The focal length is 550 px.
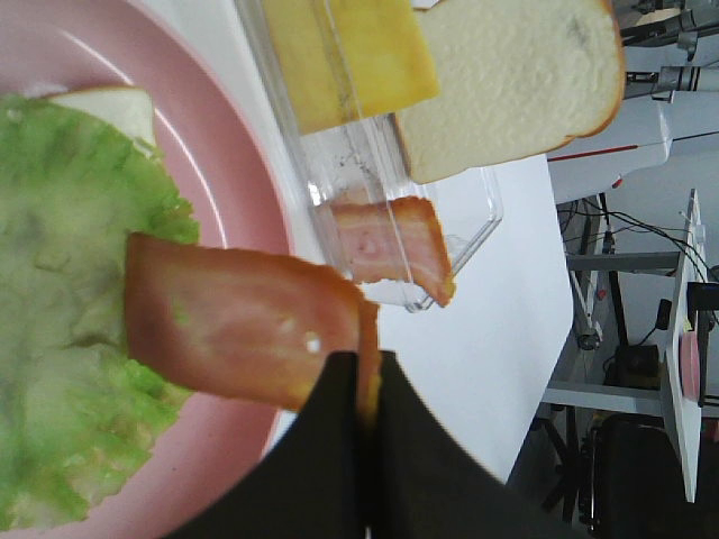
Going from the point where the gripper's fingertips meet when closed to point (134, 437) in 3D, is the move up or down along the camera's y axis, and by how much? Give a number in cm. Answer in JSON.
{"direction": "down", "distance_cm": 2.8}

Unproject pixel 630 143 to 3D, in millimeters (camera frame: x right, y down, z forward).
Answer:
(764, -284, 1565)

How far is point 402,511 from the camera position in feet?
0.210

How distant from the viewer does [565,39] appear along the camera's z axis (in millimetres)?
298

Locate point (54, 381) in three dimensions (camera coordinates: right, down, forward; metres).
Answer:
(-0.084, 0.038, 0.155)

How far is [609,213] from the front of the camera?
3221mm

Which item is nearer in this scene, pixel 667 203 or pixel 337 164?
pixel 337 164

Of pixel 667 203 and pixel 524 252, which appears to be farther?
pixel 667 203

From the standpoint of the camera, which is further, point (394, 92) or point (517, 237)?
point (517, 237)

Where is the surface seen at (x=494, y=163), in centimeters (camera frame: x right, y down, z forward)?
(8.3, -4.9, 33.7)

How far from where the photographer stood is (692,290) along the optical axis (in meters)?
1.887

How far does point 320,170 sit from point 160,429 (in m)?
0.143

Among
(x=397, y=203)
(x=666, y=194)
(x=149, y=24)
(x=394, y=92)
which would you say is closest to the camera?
(x=149, y=24)

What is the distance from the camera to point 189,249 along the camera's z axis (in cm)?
16.7

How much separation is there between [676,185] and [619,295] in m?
0.928

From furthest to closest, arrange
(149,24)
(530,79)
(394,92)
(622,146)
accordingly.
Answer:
(622,146), (530,79), (394,92), (149,24)

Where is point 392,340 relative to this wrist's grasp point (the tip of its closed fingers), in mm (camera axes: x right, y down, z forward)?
(22, 29, 228)

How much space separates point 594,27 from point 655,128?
141.7 cm

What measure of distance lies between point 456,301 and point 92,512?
296mm

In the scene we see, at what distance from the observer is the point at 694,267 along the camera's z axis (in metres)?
2.031

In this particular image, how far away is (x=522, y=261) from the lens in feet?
1.796

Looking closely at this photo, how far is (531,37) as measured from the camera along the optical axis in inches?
11.91

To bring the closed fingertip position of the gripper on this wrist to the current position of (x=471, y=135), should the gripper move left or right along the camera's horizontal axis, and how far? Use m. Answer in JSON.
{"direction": "right", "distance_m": 0.069}

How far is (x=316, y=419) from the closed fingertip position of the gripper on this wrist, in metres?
0.033

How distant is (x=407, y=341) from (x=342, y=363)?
259 millimetres

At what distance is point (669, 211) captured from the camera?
3090mm

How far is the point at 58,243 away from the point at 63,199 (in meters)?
0.013
